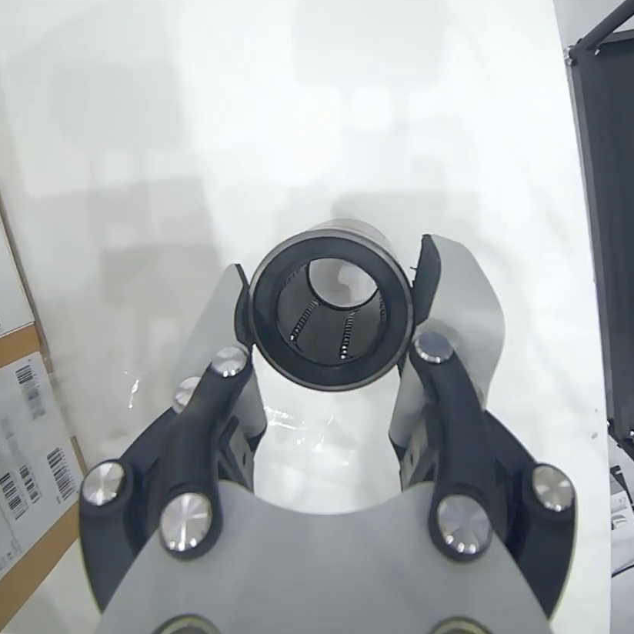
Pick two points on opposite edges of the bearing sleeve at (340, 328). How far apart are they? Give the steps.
Actual size ≈ 5.1 cm
Edge pixels: (294, 236), (368, 384)
Apparent size = √((368 - 294)² + (384 - 236)²) = 165 px
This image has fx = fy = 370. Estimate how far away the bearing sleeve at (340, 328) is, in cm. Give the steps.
Distance = focal length · actual size / apparent size = 370 · 5.1 / 165 = 11.4 cm
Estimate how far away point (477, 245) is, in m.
0.181
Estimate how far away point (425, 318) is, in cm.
9.3
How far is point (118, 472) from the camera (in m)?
0.070
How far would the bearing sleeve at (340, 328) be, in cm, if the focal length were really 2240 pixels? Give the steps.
Distance = focal length · actual size / apparent size = 2240 · 5.1 / 165 = 69.2 cm
